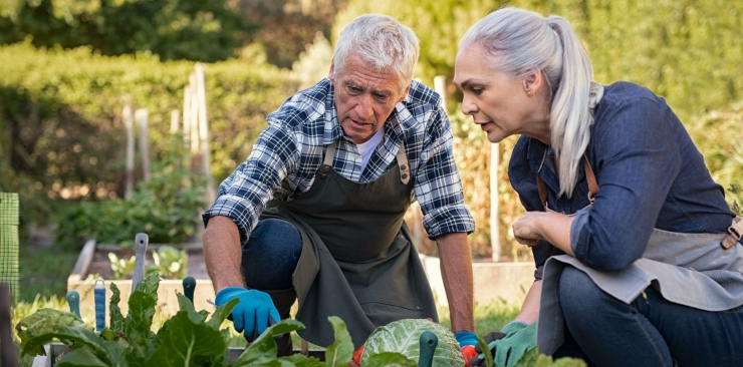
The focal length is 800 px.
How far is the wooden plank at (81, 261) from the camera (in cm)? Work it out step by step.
Edges: (94, 238), (74, 282)
Physical size across the line of sight ≈ 32.9 cm
Size in the image = √((94 − 74)² + (282 − 238)²) = 48 px
Depth = focal length × physical size / size in the image = 800 × 32.9 / 48 = 548.3 cm
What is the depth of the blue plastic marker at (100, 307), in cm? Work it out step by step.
Edges: (99, 277), (99, 331)
Physical size across the line of sight ≈ 16.9 cm
Size in the image = 331 − 277 = 54 px
Depth = focal length × physical size / size in the image = 800 × 16.9 / 54 = 250.4 cm
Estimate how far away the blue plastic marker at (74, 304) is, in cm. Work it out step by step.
Edges: (76, 290), (77, 317)
Physical size across the line of sight ≈ 8.2 cm
Size in the image = √((77 − 76)² + (317 − 290)²) = 27 px
Depth = focal length × physical size / size in the image = 800 × 8.2 / 27 = 243.0 cm
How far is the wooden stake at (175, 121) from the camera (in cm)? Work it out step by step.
Edges: (175, 109), (174, 133)
Physical size across the line of sight ≈ 29.1 cm
Size in the image = √((175 − 174)² + (133 − 109)²) = 24 px
Depth = focal length × physical size / size in the image = 800 × 29.1 / 24 = 970.0 cm
